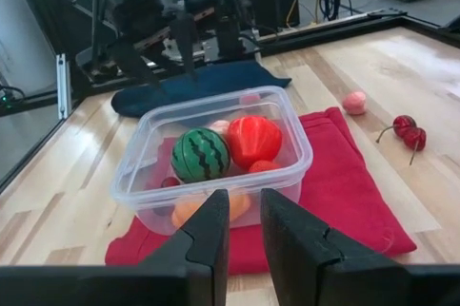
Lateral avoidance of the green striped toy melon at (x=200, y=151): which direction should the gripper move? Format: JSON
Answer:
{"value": "right"}
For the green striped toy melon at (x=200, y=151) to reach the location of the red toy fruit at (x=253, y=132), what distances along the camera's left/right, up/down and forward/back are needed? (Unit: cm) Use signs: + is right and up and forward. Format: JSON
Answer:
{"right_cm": 5.4, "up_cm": 1.9, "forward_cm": 1.7}
